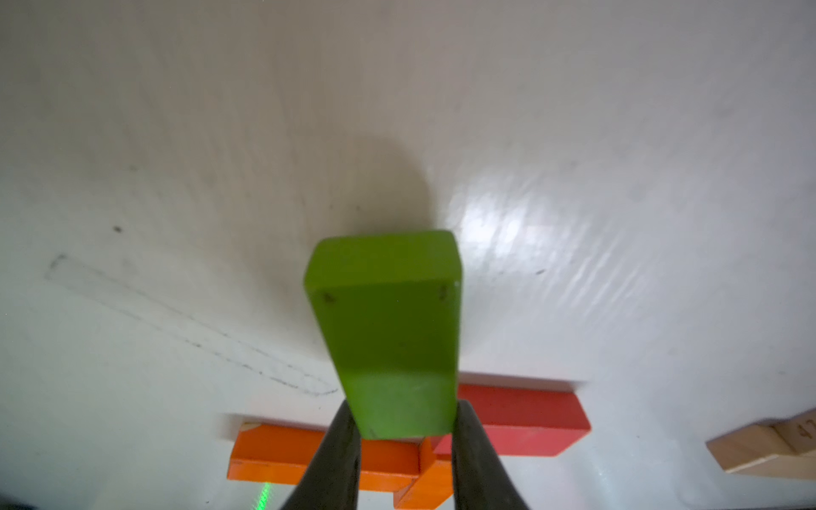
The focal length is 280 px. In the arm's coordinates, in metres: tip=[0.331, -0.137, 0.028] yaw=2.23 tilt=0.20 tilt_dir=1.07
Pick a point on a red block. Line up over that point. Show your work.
Red block: pixel (520, 416)
Spot straight below the gripper: (406, 415)
Offset right in the image ~ 0.045 m
Offset up in the image ~ -0.017 m
Image right, in the arm's axes = (cos(yaw), sin(yaw)) = (cos(2.23), sin(2.23)) = (-0.612, 0.790)
Image up, in the arm's axes = (-sin(yaw), cos(yaw)) = (-0.790, -0.612)
Move = offset right * image right + offset up * image up = 0.045 * (-0.612, 0.790) + (-0.017) * (-0.790, -0.612) = (-0.014, 0.046) m
Goal = tip + move = (0.331, -0.137) + (-0.014, 0.046) = (0.317, -0.091) m
Distance to move = sqrt((-0.014)**2 + 0.046**2) = 0.048 m
Lined up before moving (within 0.02 m)? 0.048 >= 0.02, so no
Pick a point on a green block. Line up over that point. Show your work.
Green block: pixel (388, 335)
Spot straight below the gripper: (406, 415)
Offset right in the image ~ -0.004 m
Offset up in the image ~ 0.047 m
Image right, in the arm's axes = (cos(yaw), sin(yaw)) = (cos(2.23), sin(2.23)) = (-0.612, 0.790)
Image up, in the arm's axes = (-sin(yaw), cos(yaw)) = (-0.790, -0.612)
Move = offset right * image right + offset up * image up = -0.004 * (-0.612, 0.790) + 0.047 * (-0.790, -0.612) = (-0.035, -0.032) m
Goal = tip + move = (0.331, -0.137) + (-0.035, -0.032) = (0.296, -0.169) m
Distance to move = sqrt((-0.035)**2 + (-0.032)**2) = 0.047 m
Lined up before moving (within 0.02 m)? 0.047 >= 0.02, so no
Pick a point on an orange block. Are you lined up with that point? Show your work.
Orange block: pixel (283, 455)
Spot straight below the gripper: (406, 415)
Offset right in the image ~ -0.055 m
Offset up in the image ~ -0.045 m
Image right, in the arm's axes = (cos(yaw), sin(yaw)) = (cos(2.23), sin(2.23)) = (-0.612, 0.790)
Image up, in the arm's axes = (-sin(yaw), cos(yaw)) = (-0.790, -0.612)
Move = offset right * image right + offset up * image up = -0.055 * (-0.612, 0.790) + (-0.045) * (-0.790, -0.612) = (0.069, -0.016) m
Goal = tip + move = (0.331, -0.137) + (0.069, -0.016) = (0.400, -0.153) m
Distance to move = sqrt(0.069**2 + (-0.016)**2) = 0.071 m
Lined up (within 0.02 m)? 0.071 >= 0.02, so no
